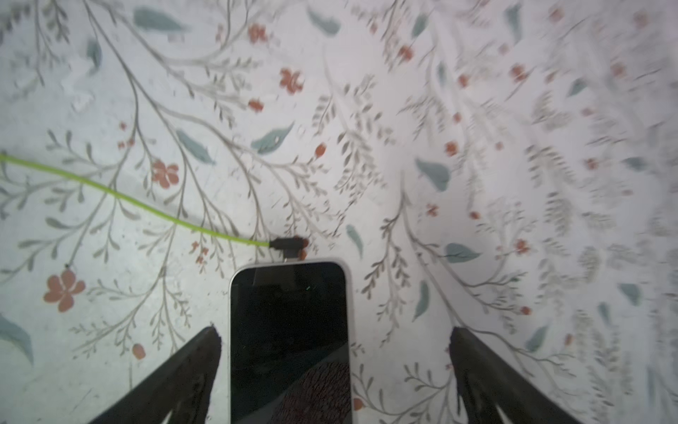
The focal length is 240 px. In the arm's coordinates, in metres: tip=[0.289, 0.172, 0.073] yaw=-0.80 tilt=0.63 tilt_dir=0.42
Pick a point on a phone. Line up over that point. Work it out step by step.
Phone: pixel (288, 337)
Spot straight below the gripper: (314, 304)
Error right in the image ≈ -0.016 m
Error up in the image ≈ -0.018 m
Image right, in the arm's axes = (cos(yaw), sin(yaw)) = (cos(-0.80), sin(-0.80)) = (0.697, -0.717)
Image up, in the arm's axes = (-sin(yaw), cos(yaw)) = (0.717, 0.697)
Move = error right * image right + error up * image up = -0.016 * (0.697, -0.717) + (-0.018) * (0.717, 0.697) = (-0.024, -0.001) m
Target = tip + move = (0.289, 0.172) + (-0.024, -0.001) = (0.265, 0.171) m
Distance to move = sqrt((-0.024)^2 + (-0.001)^2) = 0.024 m
Lined up to begin with (within 0.02 m)? 0.024 >= 0.02, so no
